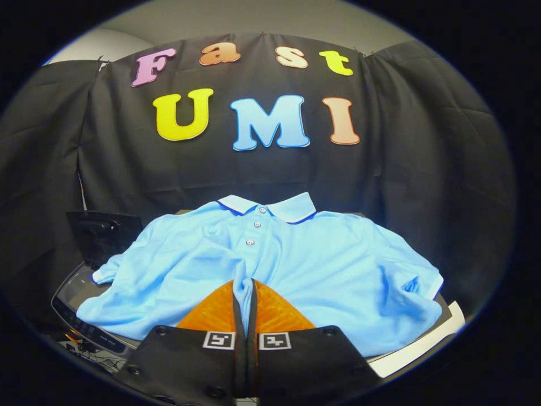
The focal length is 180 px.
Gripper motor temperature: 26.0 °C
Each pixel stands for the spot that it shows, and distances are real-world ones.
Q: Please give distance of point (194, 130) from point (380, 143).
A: approx 949 mm
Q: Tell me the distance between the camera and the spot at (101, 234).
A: 321 mm.
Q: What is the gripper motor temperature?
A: The gripper motor temperature is 26.0 °C.
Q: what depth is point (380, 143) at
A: Roughly 810 mm from the viewpoint.
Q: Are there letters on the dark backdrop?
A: Yes, there are.
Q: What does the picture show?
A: A fisheye view shows a gripper with orange fingers at a light blue collared shirt laid out in front of a black cloth with colorful letters on it.
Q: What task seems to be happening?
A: The gripper seems to be handling a short-sleeved shirt, perhaps to fold it.
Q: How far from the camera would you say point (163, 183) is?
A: Around 792 mm.
